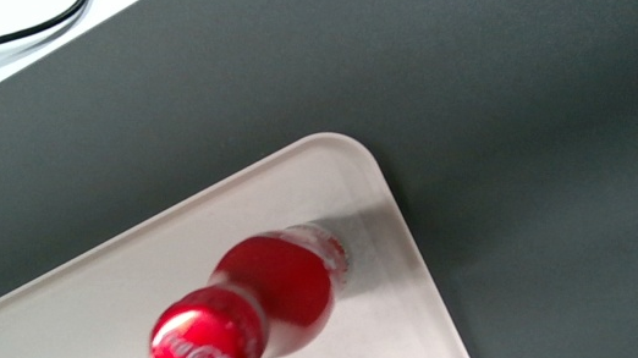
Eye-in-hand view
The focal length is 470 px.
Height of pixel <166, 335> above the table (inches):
7
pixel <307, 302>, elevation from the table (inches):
5
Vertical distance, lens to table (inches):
12
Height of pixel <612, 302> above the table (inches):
0
